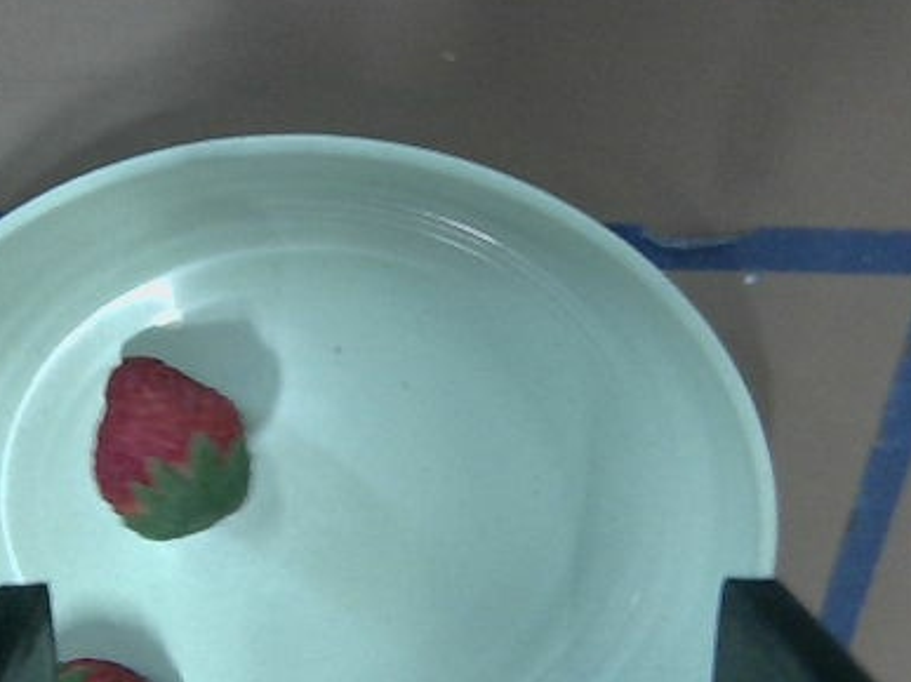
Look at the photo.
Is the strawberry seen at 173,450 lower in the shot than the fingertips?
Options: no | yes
no
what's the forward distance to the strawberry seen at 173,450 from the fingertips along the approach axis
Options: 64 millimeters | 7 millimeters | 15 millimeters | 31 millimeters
64 millimeters
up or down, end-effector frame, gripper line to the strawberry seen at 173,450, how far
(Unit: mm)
3 millimeters up
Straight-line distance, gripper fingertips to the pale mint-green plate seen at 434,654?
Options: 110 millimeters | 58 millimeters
110 millimeters
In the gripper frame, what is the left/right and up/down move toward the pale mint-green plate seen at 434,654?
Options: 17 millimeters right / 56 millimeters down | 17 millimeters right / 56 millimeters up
17 millimeters right / 56 millimeters down
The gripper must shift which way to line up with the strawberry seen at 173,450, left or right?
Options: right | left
left
